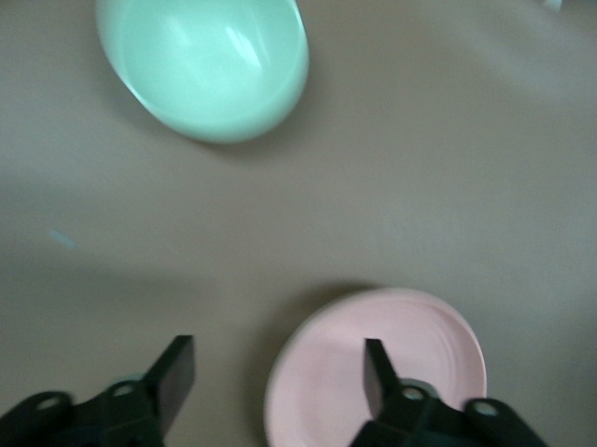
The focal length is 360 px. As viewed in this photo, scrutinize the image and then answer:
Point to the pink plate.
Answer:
(424, 346)

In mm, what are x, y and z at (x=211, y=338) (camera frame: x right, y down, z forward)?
(-77, 95, 307)

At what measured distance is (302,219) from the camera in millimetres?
321

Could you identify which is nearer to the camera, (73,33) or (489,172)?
(73,33)

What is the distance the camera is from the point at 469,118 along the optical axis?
35.0 cm

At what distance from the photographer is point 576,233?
37.2 cm

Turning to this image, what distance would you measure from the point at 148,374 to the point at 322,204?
226mm

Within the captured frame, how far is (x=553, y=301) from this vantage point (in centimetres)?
36.6

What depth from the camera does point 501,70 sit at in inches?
13.97

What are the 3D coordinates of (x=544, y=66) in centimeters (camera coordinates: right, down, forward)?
(24.7, -16.4, 36.4)

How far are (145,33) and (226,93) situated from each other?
70 millimetres

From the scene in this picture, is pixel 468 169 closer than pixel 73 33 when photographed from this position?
No

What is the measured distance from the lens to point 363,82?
33.0cm

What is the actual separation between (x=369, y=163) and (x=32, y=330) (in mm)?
312

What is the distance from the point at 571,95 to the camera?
1.213 feet

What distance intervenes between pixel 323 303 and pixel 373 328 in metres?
0.049

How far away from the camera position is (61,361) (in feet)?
0.936
